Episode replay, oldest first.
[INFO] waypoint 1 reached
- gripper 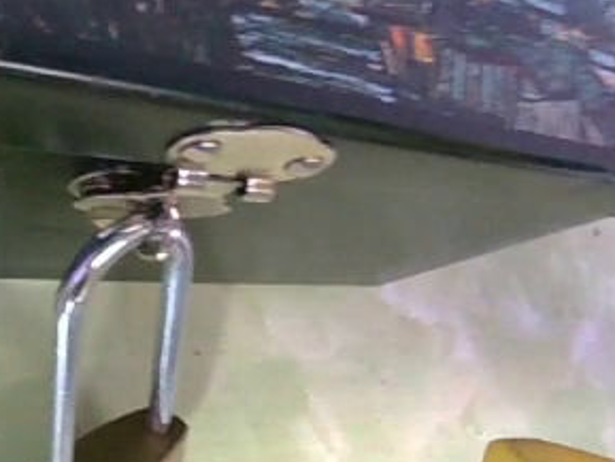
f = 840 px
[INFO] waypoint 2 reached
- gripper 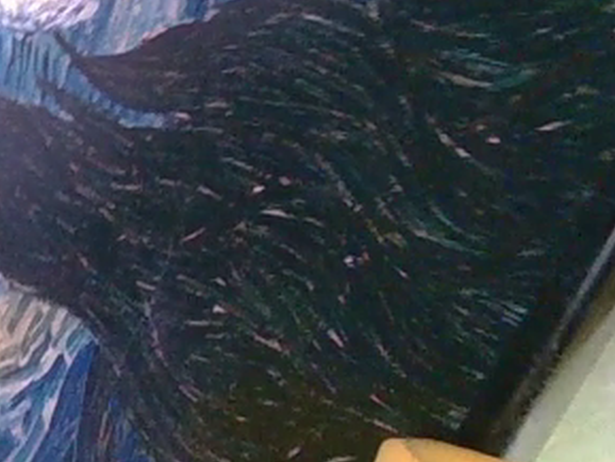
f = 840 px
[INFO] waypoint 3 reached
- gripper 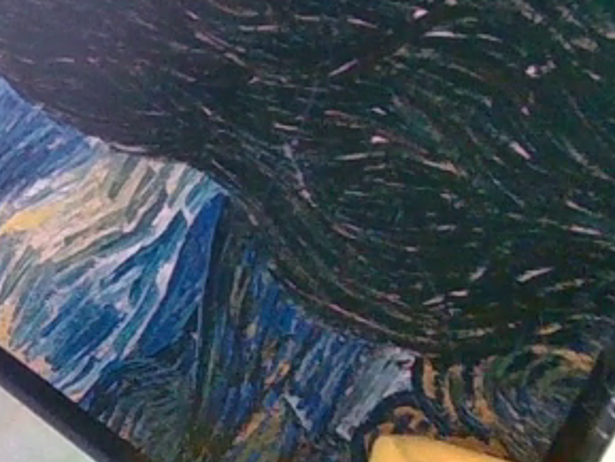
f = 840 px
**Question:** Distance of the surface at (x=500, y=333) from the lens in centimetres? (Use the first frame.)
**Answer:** 26.1

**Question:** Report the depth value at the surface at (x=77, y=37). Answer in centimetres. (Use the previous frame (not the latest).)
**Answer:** 11.5

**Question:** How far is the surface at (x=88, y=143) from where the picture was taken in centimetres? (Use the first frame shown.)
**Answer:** 8.7

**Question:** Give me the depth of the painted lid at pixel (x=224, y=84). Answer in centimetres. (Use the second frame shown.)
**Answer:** 10.5

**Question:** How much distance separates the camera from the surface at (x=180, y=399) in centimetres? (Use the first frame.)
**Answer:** 17.5

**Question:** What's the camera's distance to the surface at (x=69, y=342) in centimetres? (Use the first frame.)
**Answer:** 11.0

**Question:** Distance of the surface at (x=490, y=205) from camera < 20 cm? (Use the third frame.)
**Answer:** Yes.

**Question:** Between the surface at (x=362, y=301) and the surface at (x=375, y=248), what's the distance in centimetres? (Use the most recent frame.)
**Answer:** 0.6

